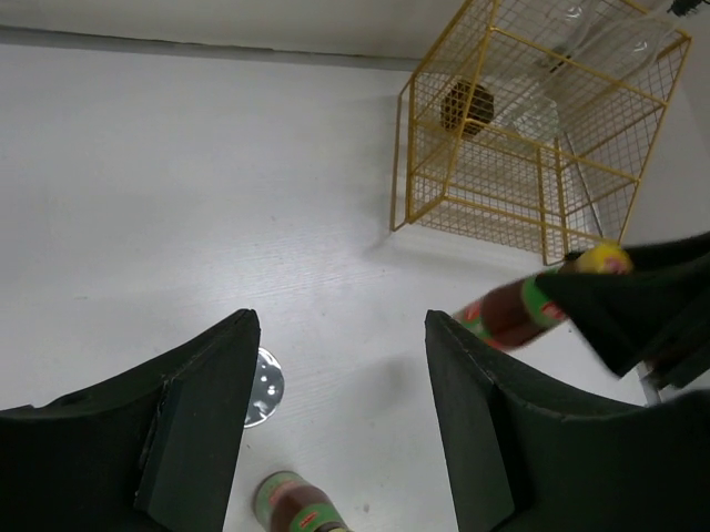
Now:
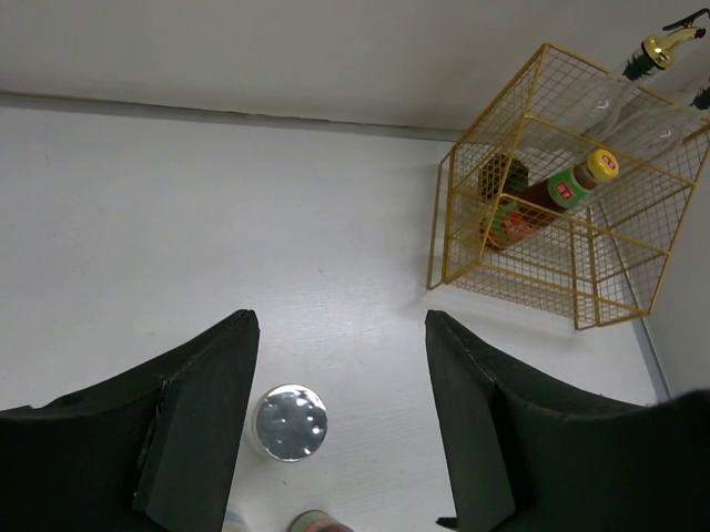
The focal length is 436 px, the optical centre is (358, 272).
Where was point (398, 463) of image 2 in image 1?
[368, 414]
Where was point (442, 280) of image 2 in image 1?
[406, 220]
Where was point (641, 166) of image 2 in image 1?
[613, 86]
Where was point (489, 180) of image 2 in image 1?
[453, 108]
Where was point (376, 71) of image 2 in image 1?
out of view
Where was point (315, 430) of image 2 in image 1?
[270, 391]
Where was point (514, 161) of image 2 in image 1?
[477, 85]
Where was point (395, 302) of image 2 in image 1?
[356, 247]
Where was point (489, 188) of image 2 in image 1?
[452, 118]
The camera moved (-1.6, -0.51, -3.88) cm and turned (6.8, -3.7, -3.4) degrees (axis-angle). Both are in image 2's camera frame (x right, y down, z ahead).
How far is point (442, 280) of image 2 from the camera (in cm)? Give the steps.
In image 1: (406, 220)
Lens distortion: small
Corrected for the turn = (406, 220) rotated by (-6.8, 3.7, 3.4) degrees = (436, 276)
Disparity in x = 436 - 442 = -6 px, too small to triangulate
Depth ≈ 56.4 cm
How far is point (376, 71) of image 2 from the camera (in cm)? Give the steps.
In image 1: out of view, so can't triangulate
Depth ≈ 56.7 cm
